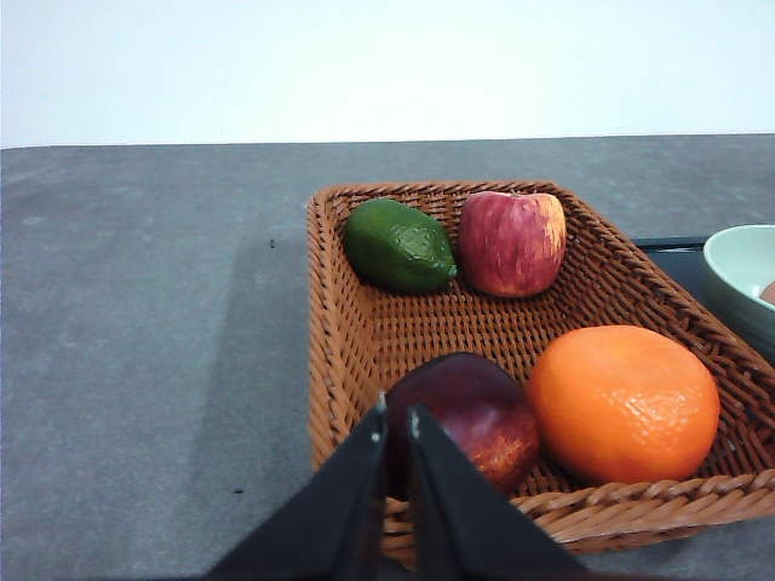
[request] Could you estimate how far the orange located at (623,398) is from the camera (centimeters)? No need to be exact. Tell me briefly.
[reply] Measured from the camera, the orange located at (623,398) is 22 cm away.
[request] How wide is the apple located at (510,235), for grasping purposes (centimeters)? No need to be exact. Tell me briefly.
[reply] The real-world width of the apple located at (510,235) is close to 7 cm.
[request] Looking at the picture, what's the actual width of the green fruit located at (396,247) (centimeters)? No need to be exact. Tell me briefly.
[reply] The real-world width of the green fruit located at (396,247) is close to 6 cm.
[request] Compute the depth of the green fruit located at (396,247) in camera coordinates. Use centimeters. No need to be exact. Tell me briefly.
[reply] The depth of the green fruit located at (396,247) is 35 cm.
[request] What's the camera depth reading for the apple located at (510,235) (centimeters)? No need to be exact. Tell me briefly.
[reply] Relative to the camera, the apple located at (510,235) sits at a depth of 34 cm.
[request] Quick question, how long is the green fruit located at (396,247) (centimeters)? No need to be exact. Tell me briefly.
[reply] The object referred to as the green fruit located at (396,247) is roughly 8 cm long.
